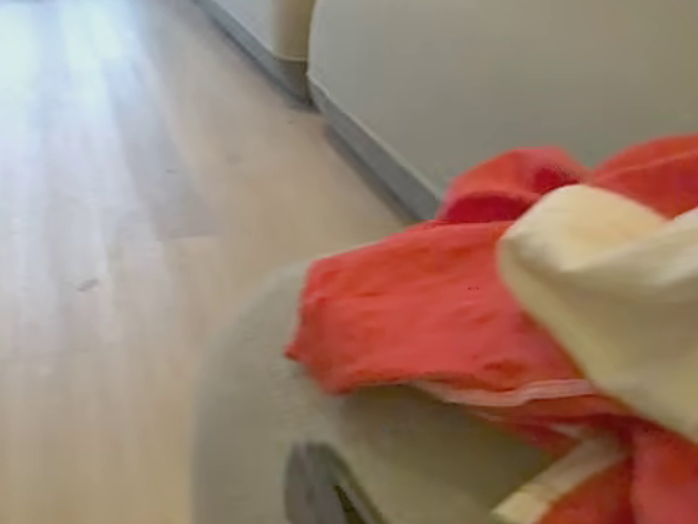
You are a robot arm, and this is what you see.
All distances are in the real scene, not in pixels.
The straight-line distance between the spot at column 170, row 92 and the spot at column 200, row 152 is 16.4 inches.
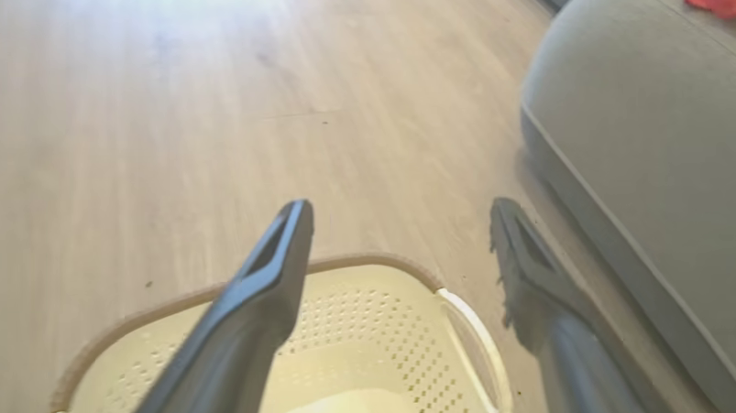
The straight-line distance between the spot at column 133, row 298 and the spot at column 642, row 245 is 22.9 inches.
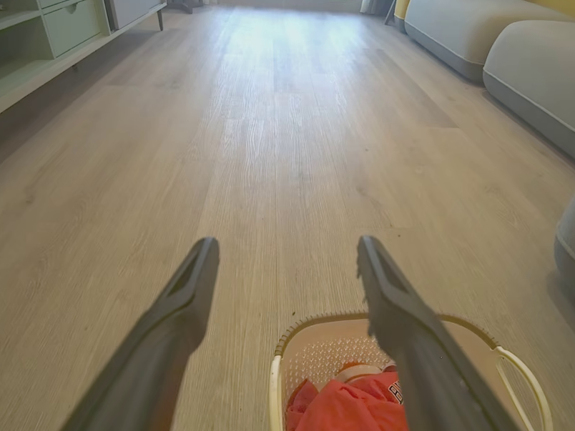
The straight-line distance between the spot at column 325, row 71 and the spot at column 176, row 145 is 40.9 inches.
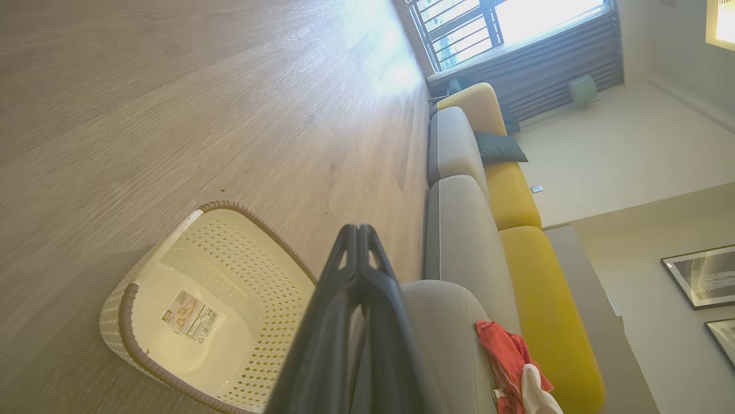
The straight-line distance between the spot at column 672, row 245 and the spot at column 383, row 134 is 105.3 inches.
